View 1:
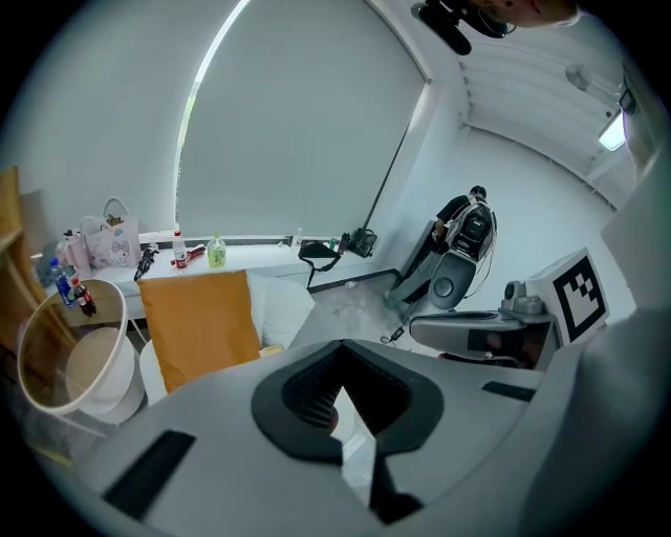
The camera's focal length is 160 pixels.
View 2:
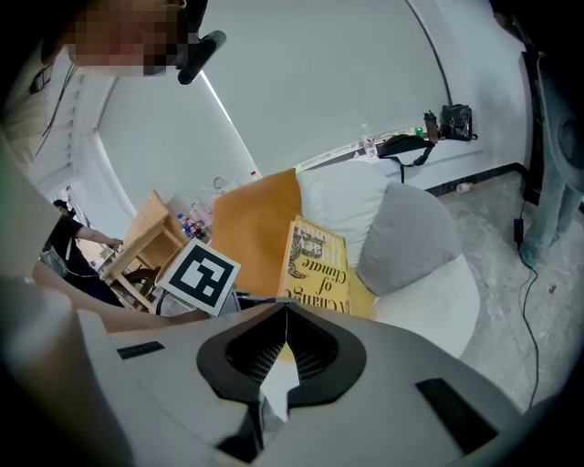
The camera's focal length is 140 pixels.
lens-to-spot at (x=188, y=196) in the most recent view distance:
1.188 m
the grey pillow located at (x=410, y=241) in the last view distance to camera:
0.263 m
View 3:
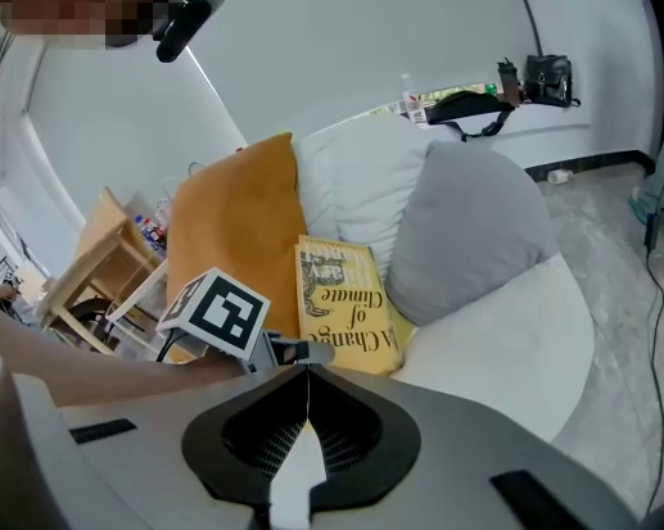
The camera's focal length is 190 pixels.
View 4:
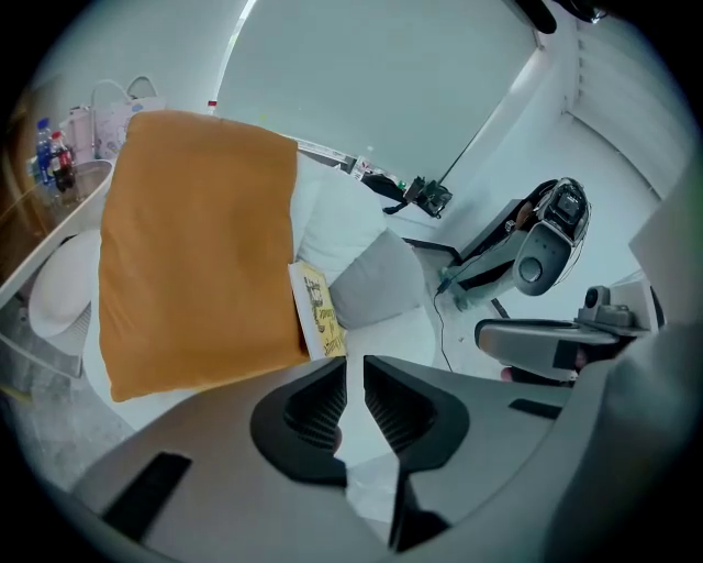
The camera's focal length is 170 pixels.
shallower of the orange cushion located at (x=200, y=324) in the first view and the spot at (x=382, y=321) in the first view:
The orange cushion located at (x=200, y=324) in the first view
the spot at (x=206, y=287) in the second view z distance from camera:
0.119 m
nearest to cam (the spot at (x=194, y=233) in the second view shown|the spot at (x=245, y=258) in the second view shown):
The spot at (x=245, y=258) in the second view shown
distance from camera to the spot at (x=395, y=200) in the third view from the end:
0.315 m
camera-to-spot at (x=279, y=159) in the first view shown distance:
0.855 m
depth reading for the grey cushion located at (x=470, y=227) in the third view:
0.237 m
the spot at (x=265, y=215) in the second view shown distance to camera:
0.427 m
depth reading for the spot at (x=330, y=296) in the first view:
1.609 m
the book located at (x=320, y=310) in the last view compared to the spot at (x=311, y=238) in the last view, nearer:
The book located at (x=320, y=310) in the last view
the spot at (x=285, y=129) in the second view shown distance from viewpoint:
0.812 m
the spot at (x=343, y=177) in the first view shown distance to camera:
1.252 m
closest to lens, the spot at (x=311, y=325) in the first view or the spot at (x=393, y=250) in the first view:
The spot at (x=311, y=325) in the first view
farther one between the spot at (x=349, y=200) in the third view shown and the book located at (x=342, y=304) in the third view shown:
The spot at (x=349, y=200) in the third view shown
